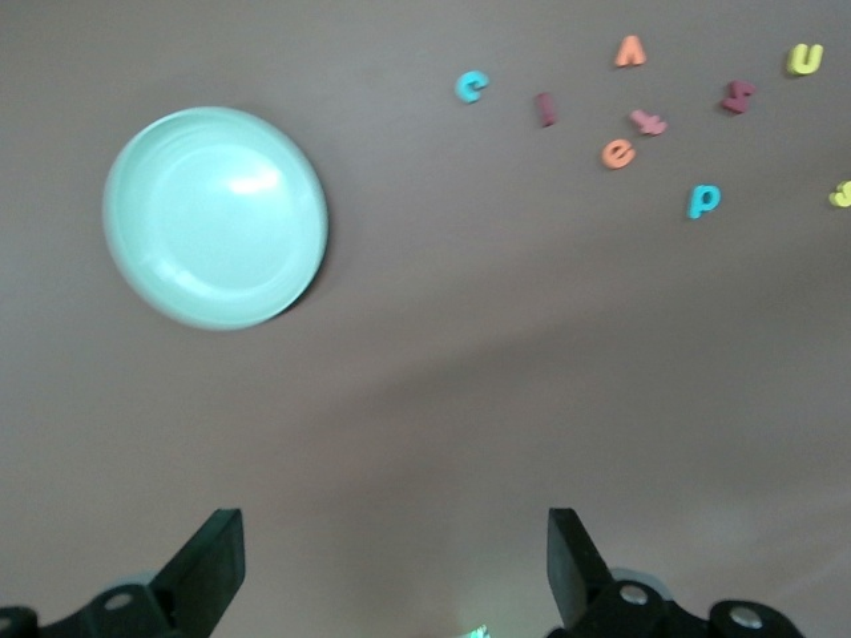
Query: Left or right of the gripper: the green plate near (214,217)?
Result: left
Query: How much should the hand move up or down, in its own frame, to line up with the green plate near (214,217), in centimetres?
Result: up: 13.6 centimetres
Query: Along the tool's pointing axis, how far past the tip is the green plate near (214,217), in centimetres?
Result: 33.7 centimetres
